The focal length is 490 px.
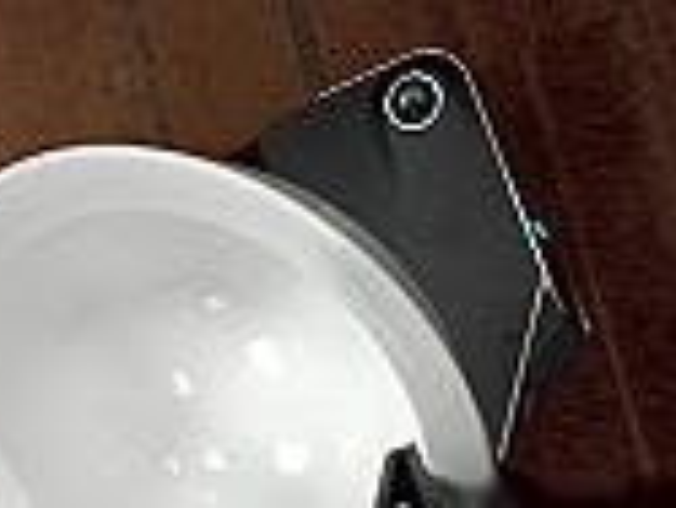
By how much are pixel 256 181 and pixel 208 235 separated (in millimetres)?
25

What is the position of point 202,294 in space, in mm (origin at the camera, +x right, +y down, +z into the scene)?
(-42, 13, 157)

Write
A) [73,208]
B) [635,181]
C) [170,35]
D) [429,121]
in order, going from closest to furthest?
[73,208] < [429,121] < [635,181] < [170,35]

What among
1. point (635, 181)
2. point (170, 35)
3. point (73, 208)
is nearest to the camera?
point (73, 208)

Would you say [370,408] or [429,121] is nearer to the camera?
[370,408]

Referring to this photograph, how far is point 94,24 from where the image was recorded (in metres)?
0.988

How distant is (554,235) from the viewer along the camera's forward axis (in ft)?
2.209

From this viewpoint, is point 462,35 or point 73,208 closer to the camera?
point 73,208

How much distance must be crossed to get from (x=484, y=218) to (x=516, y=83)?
329 millimetres

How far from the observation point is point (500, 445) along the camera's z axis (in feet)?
1.435

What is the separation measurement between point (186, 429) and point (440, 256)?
0.349 meters

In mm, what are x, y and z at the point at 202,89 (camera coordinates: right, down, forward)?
(-240, -295, 889)

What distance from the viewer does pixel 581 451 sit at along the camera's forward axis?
66.3 cm

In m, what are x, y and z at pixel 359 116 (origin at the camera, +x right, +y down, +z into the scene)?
(0.023, -0.143, 0.506)

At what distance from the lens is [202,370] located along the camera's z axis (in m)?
0.162

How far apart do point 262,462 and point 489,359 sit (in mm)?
336

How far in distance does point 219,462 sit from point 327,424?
3.8 cm

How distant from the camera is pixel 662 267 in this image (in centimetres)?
62.2

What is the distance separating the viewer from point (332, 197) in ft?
1.718

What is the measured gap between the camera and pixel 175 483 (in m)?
0.161

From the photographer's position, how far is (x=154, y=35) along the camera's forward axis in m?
0.929

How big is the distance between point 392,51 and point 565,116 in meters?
0.275

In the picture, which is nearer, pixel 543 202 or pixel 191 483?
pixel 191 483
